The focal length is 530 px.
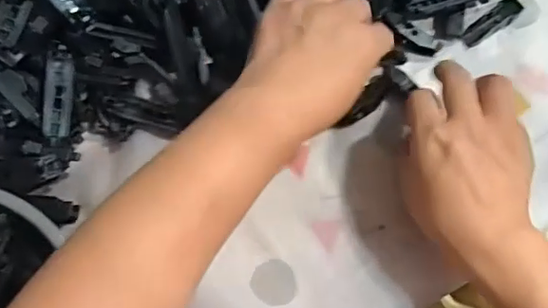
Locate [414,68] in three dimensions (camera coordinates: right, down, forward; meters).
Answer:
(0.110, -0.067, 0.409)

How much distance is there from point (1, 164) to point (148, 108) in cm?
11.1

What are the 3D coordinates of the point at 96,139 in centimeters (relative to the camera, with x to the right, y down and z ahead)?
(-13.7, -1.1, 41.6)

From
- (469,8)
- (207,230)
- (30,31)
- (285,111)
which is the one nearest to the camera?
(207,230)

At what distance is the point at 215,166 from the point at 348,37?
114 millimetres

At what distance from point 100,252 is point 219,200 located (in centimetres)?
6.2

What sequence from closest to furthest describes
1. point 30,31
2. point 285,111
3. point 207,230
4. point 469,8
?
1. point 207,230
2. point 285,111
3. point 30,31
4. point 469,8

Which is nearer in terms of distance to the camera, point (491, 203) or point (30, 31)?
point (491, 203)

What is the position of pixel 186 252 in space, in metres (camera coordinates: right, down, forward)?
(-0.042, 0.048, 0.259)

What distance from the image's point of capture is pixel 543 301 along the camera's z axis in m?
0.289

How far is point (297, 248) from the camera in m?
0.378

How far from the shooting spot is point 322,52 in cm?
30.6

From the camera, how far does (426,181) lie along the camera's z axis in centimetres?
32.4

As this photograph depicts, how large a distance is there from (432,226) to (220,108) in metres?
0.149

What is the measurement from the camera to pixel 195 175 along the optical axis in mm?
266

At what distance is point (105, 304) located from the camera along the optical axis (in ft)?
0.763

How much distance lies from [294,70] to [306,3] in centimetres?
5.5

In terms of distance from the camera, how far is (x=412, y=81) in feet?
1.319

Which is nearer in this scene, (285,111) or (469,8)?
(285,111)

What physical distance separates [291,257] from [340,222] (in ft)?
0.144

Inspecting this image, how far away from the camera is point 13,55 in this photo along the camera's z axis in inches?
15.27

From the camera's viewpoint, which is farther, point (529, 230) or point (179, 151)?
point (529, 230)

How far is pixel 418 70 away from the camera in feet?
1.329
